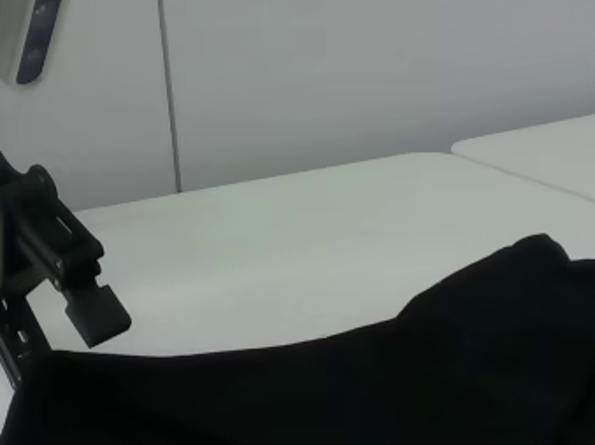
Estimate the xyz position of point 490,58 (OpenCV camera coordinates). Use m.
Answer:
(0.168, -0.144, 0.942)

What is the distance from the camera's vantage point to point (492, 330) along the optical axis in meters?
0.473

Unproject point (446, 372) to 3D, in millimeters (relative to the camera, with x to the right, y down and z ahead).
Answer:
(62, 63, 451)

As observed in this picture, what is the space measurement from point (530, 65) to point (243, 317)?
50.1 centimetres

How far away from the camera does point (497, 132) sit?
969 mm

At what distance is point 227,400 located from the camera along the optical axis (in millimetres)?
448

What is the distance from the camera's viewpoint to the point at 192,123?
33.59 inches

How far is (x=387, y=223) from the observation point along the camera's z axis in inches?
27.43

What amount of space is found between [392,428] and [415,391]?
2.8 cm

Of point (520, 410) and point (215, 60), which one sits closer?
point (520, 410)

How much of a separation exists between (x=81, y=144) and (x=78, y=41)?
0.266ft

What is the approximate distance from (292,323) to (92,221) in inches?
9.87

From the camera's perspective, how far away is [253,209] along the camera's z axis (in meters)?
0.748

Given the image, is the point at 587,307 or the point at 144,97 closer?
the point at 587,307

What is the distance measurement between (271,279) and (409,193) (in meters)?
0.183

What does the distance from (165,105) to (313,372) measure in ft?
1.380

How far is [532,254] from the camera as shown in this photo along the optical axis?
0.539 meters

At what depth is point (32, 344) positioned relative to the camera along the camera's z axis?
46.0cm

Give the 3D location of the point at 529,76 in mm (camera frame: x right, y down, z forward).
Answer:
(205, -131, 962)

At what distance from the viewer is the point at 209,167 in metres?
0.870

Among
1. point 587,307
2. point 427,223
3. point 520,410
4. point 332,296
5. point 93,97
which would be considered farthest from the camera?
point 93,97

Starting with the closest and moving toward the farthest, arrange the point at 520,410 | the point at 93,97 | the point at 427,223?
the point at 520,410
the point at 427,223
the point at 93,97
